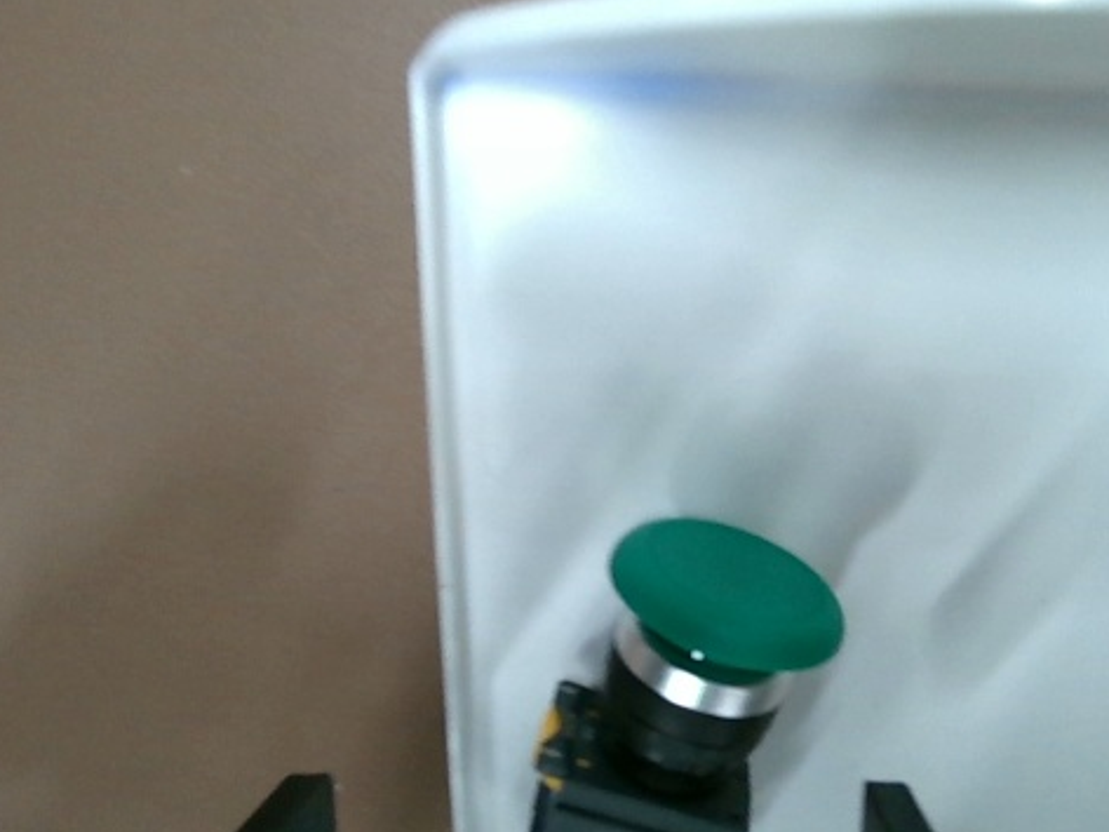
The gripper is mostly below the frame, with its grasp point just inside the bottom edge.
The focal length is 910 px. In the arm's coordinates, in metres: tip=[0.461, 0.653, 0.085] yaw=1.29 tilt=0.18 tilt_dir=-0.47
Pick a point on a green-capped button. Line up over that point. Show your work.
Green-capped button: pixel (694, 715)
Where the gripper would land: (618, 710)
Error right in the image ≈ 0.016 m
Error up in the image ≈ 0.003 m
Image right, in the arm's axes = (cos(yaw), sin(yaw)) = (cos(1.29), sin(1.29)) = (0.277, 0.961)
Image up, in the arm's axes = (-sin(yaw), cos(yaw)) = (-0.961, 0.277)
Move = error right × image right + error up × image up = 0.016 × (0.277, 0.961) + 0.003 × (-0.961, 0.277) = (0.002, 0.016) m
New position = tip + move = (0.461, 0.653) + (0.002, 0.016) = (0.463, 0.669) m
Distance to move = √(0.002² + 0.016²) = 0.016 m
Lined up before moving (within 0.02 m)? 0.016 < 0.02, so yes
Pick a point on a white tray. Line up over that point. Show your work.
White tray: pixel (1034, 332)
Where the gripper would land: (618, 710)
Error right in the image ≈ 0.096 m
Error up in the image ≈ 0.075 m
Image right, in the arm's axes = (cos(yaw), sin(yaw)) = (cos(1.29), sin(1.29)) = (0.277, 0.961)
Image up, in the arm's axes = (-sin(yaw), cos(yaw)) = (-0.961, 0.277)
Move = error right × image right + error up × image up = 0.096 × (0.277, 0.961) + 0.075 × (-0.961, 0.277) = (-0.045, 0.113) m
New position = tip + move = (0.461, 0.653) + (-0.045, 0.113) = (0.416, 0.766) m
Distance to move = √((-0.045)² + 0.113²) = 0.122 m
Lined up before moving (within 0.02 m)? 0.122 ≥ 0.02, so no
